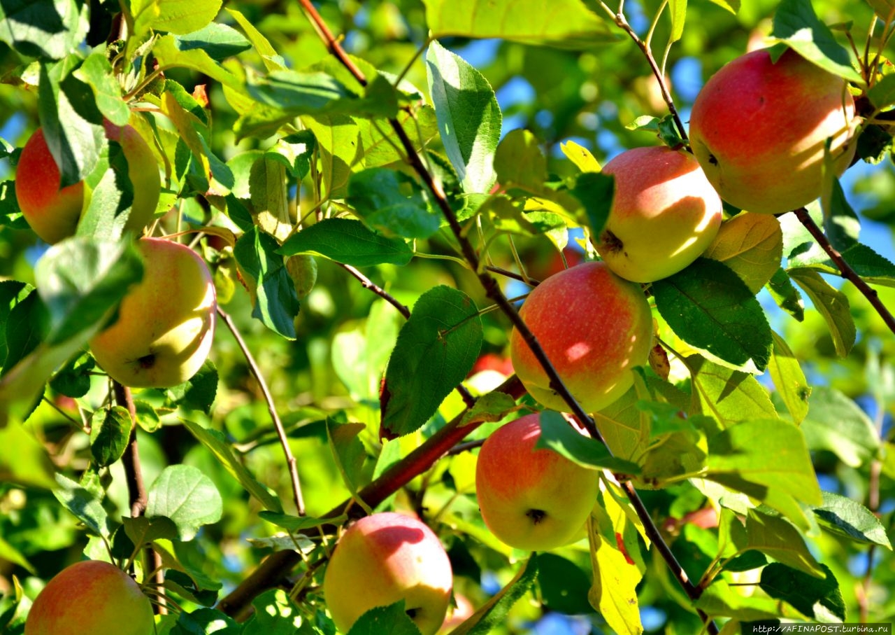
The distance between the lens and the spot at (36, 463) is 17.6in.
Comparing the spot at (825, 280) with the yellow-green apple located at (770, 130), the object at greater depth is the spot at (825, 280).
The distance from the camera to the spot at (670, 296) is 24.4in.
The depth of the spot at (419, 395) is 24.7in.
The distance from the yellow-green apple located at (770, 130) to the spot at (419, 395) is 7.7in.
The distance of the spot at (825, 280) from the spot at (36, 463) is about 15.5in.
